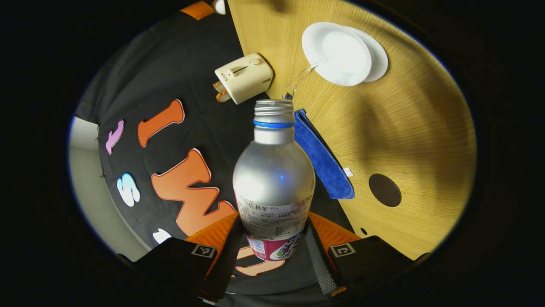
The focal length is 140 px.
depth to the white toaster:
36 cm.
depth at the folded blue cloth:
42 cm.
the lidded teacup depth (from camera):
No lidded teacup in this image.
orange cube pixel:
Orange cube not found.
dark round coaster pixel:
(385, 190)
